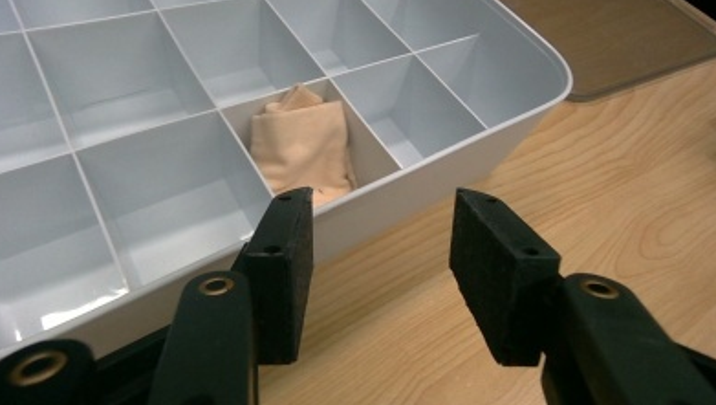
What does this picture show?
A black two-fingered gripper is in front of a pale divided tray on a wooden surface, with a folded peach-coloured cloth in one of the tray's compartments.
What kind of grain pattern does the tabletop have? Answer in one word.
Wood
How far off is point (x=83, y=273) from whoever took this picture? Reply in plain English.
It's 18.2 cm away.
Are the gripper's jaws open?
Yes, there is a gap between the two jaws.
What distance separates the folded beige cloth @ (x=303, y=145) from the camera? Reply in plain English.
Looks like 19.2 cm.
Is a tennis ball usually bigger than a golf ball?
Yes, a tennis ball is usually bigger than a golf ball.
